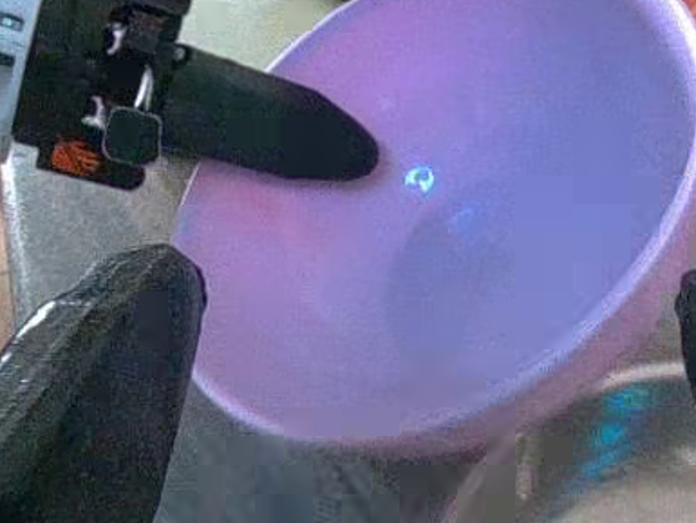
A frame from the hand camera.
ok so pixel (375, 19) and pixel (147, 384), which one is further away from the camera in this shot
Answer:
pixel (375, 19)
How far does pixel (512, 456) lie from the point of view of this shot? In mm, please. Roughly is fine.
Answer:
184 millimetres
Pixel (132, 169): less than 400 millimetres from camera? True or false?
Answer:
true
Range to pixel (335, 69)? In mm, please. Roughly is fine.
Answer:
222 millimetres
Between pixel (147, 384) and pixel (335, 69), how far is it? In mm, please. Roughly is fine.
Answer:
159 millimetres
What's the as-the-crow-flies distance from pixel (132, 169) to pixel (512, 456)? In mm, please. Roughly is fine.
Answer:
126 millimetres
